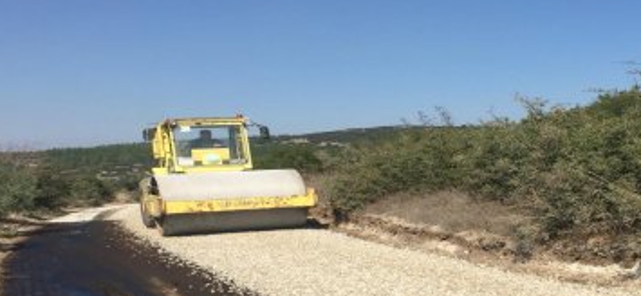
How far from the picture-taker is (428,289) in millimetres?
11435

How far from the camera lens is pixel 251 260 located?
15.4 m

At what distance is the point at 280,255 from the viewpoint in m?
15.9

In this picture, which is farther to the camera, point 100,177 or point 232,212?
point 100,177

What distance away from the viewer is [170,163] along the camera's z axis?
2326 centimetres

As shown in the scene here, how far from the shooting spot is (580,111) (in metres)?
17.0

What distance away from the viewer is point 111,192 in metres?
57.8

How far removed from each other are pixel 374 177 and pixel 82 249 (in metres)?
8.52

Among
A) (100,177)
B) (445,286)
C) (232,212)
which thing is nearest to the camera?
(445,286)

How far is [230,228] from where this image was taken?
20.7 meters

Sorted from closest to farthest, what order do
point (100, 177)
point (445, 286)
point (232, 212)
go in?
point (445, 286) → point (232, 212) → point (100, 177)

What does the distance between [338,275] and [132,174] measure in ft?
200

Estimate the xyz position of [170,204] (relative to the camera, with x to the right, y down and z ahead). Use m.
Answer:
(-3.92, 1.54, 19.91)

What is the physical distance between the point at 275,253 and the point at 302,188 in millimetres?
4880

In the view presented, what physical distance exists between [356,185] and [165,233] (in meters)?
6.08

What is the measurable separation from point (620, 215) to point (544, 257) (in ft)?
5.67

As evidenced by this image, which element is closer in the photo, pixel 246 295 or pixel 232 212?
pixel 246 295

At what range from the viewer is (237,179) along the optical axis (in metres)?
20.7

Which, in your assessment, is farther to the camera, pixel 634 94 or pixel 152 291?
pixel 634 94

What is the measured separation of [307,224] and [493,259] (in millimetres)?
9428

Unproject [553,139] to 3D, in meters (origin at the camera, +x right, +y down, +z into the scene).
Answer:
(5.23, -0.20, 15.83)

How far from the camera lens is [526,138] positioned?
1672cm

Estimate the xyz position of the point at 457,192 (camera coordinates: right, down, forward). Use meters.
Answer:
(3.75, 1.20, 19.52)
